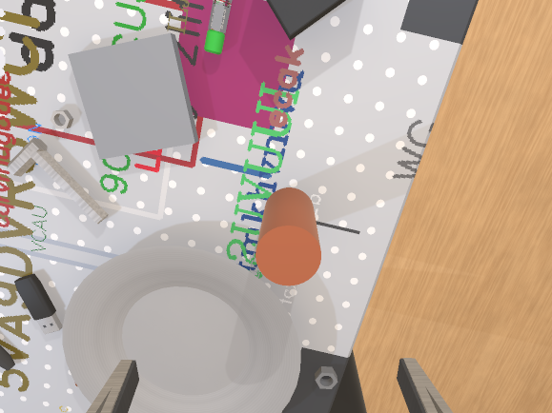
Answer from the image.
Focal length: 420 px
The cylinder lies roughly 72 millimetres from the fingertips.
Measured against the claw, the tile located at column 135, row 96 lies left.
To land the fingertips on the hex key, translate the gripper 118 millimetres left, 12 millimetres up and 137 millimetres forward.
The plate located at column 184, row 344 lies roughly 171 millimetres from the fingertips.
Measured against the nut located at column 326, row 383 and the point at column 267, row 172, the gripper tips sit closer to the point at column 267, row 172.
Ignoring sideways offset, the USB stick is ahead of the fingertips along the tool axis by 131 millimetres.
